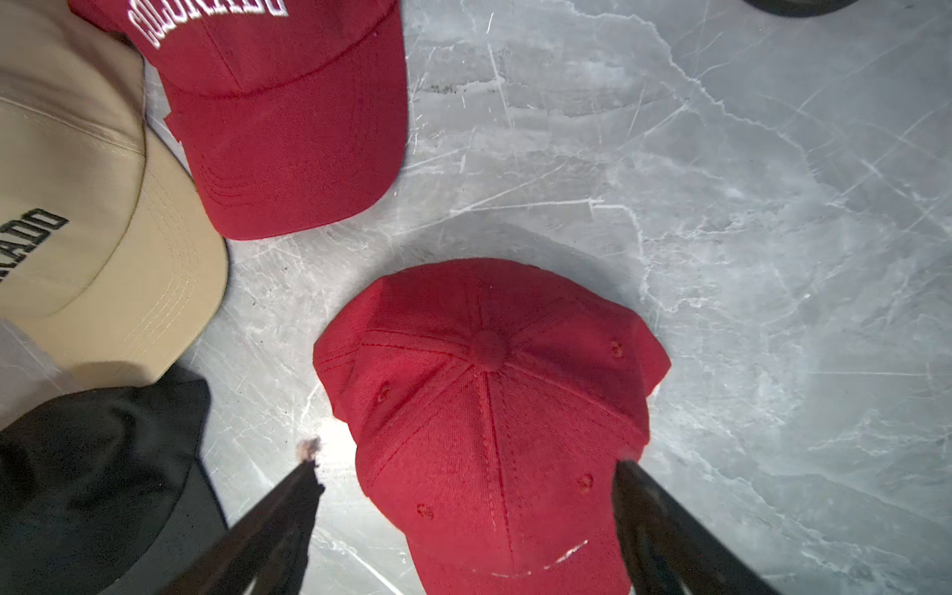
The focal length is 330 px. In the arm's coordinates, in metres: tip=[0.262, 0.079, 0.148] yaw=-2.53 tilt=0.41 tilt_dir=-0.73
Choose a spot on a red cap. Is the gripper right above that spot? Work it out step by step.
Red cap: pixel (491, 375)
Spot straight below the gripper: (477, 415)
Offset right in the image ≈ 0.005 m
Offset up in the image ≈ 0.015 m
Image right, in the arm's axes = (cos(yaw), sin(yaw)) = (cos(-2.53), sin(-2.53)) = (-0.819, -0.574)
Image up, in the arm's axes = (-sin(yaw), cos(yaw)) = (0.574, -0.819)
Move = offset right × image right + offset up × image up = 0.005 × (-0.819, -0.574) + 0.015 × (0.574, -0.819) = (0.005, -0.015) m
New position = tip + move = (0.262, 0.079) + (0.005, -0.015) = (0.267, 0.064) m
Length of the move = √(0.005² + (-0.015)²) = 0.016 m
Lined up (within 0.02 m)? 0.016 < 0.02, so yes
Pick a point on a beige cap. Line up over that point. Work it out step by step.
Beige cap: pixel (114, 261)
Spot straight below the gripper: (477, 415)
Offset right in the image ≈ -0.259 m
Offset up in the image ≈ 0.058 m
Image right, in the arm's axes = (cos(yaw), sin(yaw)) = (cos(-2.53), sin(-2.53)) = (-0.819, -0.574)
Image up, in the arm's axes = (-sin(yaw), cos(yaw)) = (0.574, -0.819)
Move = offset right × image right + offset up × image up = -0.259 × (-0.819, -0.574) + 0.058 × (0.574, -0.819) = (0.245, 0.101) m
New position = tip + move = (0.262, 0.079) + (0.245, 0.101) = (0.507, 0.180) m
Length of the move = √(0.245² + 0.101²) = 0.265 m
Lined up before the move (within 0.02 m)? 0.265 ≥ 0.02, so no
